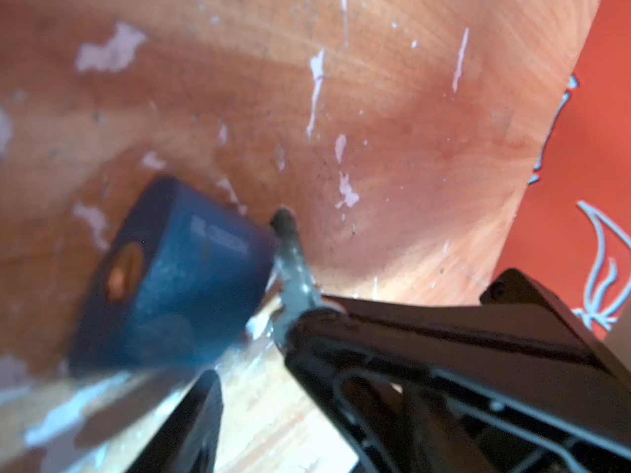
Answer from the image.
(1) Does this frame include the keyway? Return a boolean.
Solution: true
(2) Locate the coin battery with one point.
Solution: I don't see any coin battery in this image.
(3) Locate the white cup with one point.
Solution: I can't spot any white cup.
